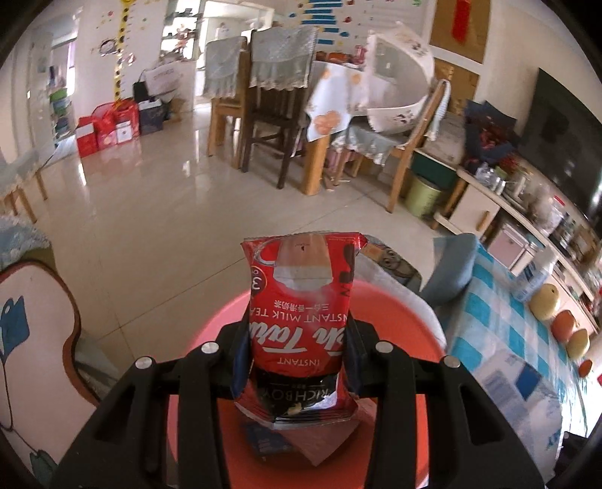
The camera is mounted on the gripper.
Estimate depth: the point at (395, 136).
Around 113.9 centimetres
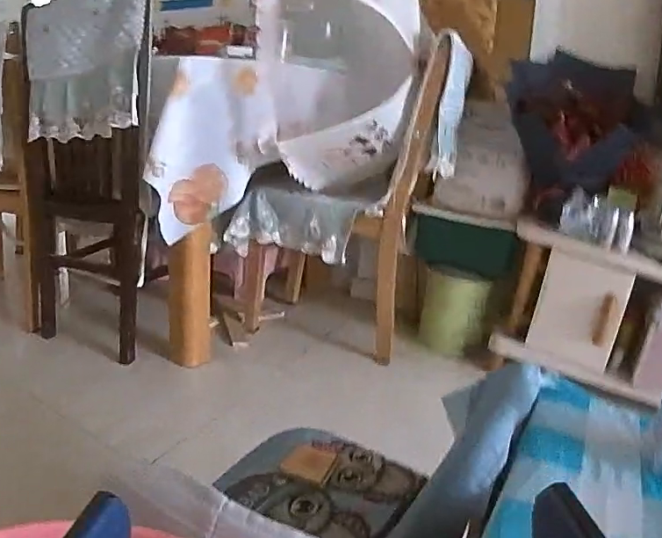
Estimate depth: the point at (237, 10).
Around 196.2 centimetres
